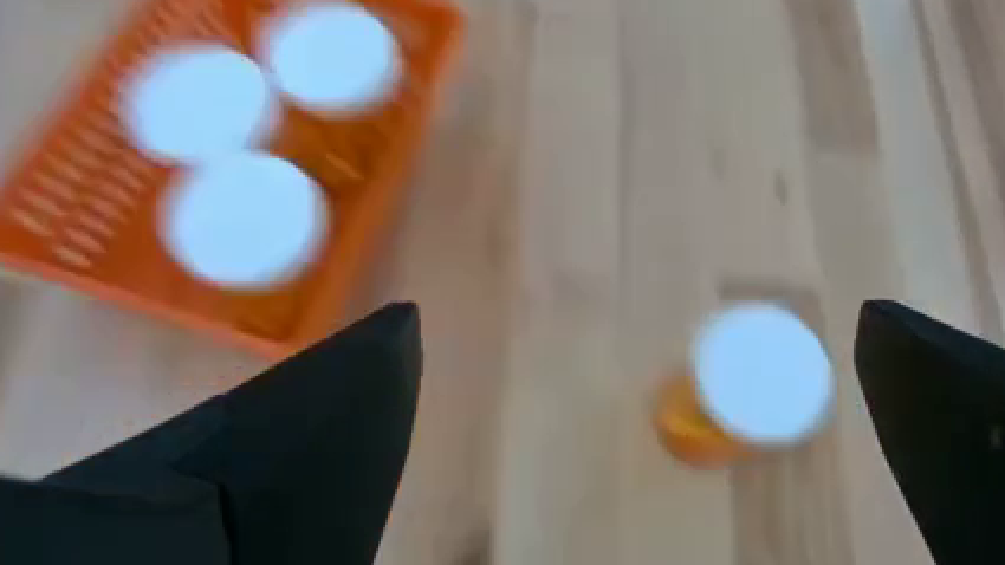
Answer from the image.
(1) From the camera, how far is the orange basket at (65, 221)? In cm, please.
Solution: Around 26.2 centimeters.
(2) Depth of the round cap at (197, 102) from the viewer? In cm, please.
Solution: I'd estimate 25.0 centimeters.
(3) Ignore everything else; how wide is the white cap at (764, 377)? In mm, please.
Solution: Something like 45 millimeters.
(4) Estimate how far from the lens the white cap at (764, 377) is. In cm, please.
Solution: Looks like 24.2 centimeters.
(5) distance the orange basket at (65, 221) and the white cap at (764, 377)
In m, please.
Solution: Around 0.242 meters, point to point.
